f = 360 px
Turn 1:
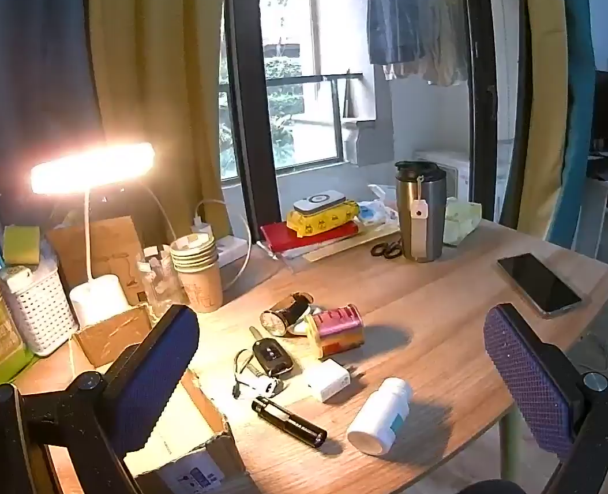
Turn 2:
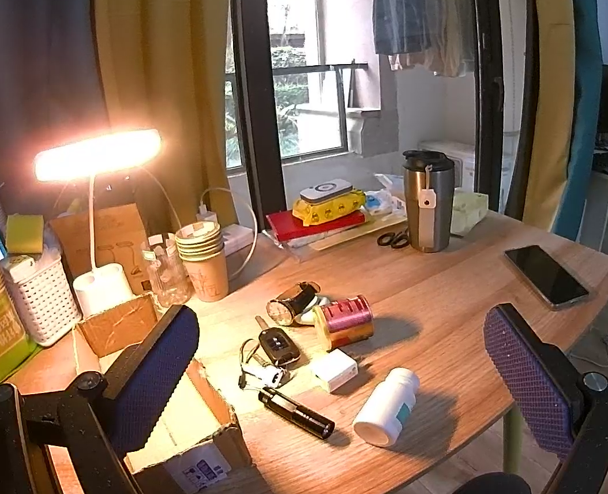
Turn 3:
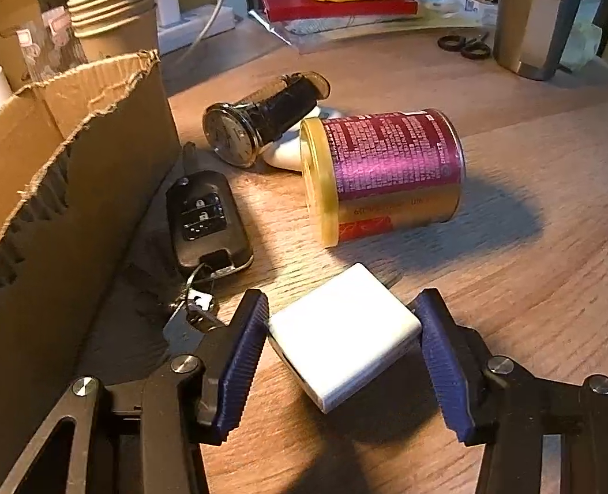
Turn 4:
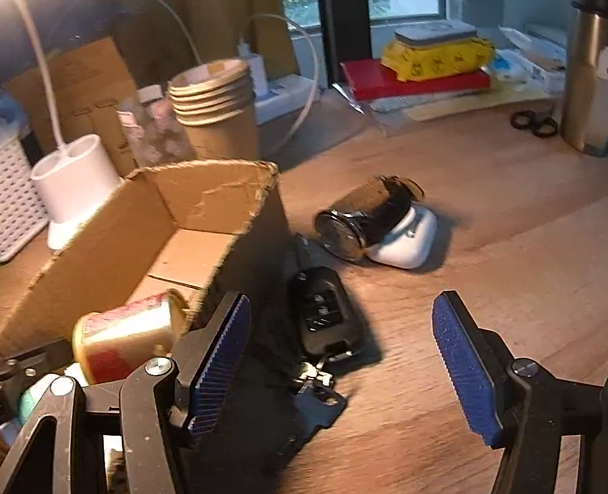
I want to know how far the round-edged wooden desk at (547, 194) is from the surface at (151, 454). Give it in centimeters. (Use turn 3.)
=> approximately 22.5 centimetres
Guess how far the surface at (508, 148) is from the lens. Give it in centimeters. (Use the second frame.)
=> approximately 118.3 centimetres
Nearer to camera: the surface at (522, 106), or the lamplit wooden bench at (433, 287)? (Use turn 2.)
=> the lamplit wooden bench at (433, 287)
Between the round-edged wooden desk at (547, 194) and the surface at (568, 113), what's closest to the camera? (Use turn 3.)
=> the round-edged wooden desk at (547, 194)
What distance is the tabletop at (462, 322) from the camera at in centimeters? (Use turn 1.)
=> approximately 44.1 centimetres
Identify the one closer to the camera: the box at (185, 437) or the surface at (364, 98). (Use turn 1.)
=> the box at (185, 437)
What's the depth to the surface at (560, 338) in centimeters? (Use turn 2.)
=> approximately 34.7 centimetres
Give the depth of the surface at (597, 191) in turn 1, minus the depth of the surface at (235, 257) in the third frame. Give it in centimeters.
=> 74.8 centimetres
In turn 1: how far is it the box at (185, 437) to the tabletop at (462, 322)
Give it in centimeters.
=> approximately 37.2 centimetres
